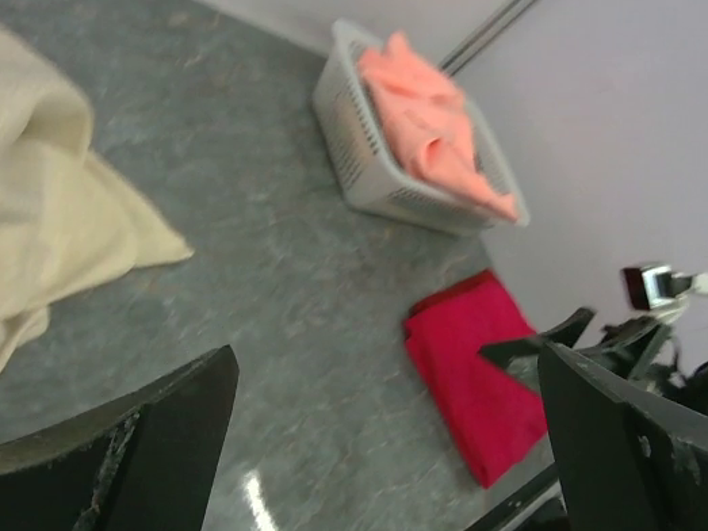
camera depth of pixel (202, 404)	12.3 centimeters
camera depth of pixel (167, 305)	44.1 centimeters
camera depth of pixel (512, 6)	92.6 centimeters
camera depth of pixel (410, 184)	61.2 centimeters
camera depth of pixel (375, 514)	47.1 centimeters
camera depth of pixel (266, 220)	57.1 centimeters
